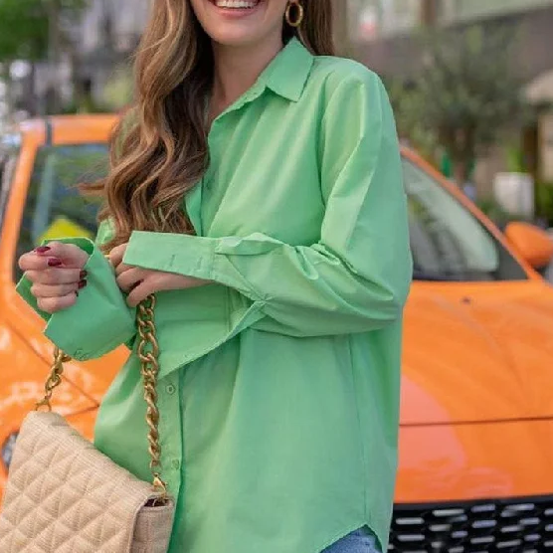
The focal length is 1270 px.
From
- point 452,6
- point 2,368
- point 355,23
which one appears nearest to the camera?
point 2,368

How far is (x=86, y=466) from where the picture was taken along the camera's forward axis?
6.20 feet

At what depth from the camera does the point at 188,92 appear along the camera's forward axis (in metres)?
2.03

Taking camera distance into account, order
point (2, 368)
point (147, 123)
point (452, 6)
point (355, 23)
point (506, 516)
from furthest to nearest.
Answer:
point (355, 23)
point (452, 6)
point (2, 368)
point (506, 516)
point (147, 123)

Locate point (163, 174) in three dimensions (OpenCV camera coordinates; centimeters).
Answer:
(-17, -16, 193)

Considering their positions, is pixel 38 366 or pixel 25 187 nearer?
pixel 38 366

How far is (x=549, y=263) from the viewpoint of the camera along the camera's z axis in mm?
4294

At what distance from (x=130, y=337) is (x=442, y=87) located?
1817 centimetres

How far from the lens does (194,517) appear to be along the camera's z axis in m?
1.83

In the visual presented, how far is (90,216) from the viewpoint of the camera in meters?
3.96

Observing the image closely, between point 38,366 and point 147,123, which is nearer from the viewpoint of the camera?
point 147,123

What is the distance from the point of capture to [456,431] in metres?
2.74

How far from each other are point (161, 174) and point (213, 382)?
33cm

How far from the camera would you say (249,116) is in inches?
75.8

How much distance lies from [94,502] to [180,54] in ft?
2.35

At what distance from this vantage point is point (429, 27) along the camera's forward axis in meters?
21.5

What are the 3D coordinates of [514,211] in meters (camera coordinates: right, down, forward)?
(3.77, -1.03, 20.19)

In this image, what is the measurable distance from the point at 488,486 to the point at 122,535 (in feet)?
3.58

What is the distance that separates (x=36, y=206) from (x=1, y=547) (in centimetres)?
211

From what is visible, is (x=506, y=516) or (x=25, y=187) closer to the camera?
(x=506, y=516)

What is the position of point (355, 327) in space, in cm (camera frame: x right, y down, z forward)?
(11, 7, 181)

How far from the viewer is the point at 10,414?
2997 mm

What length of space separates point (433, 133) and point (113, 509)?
18150 millimetres
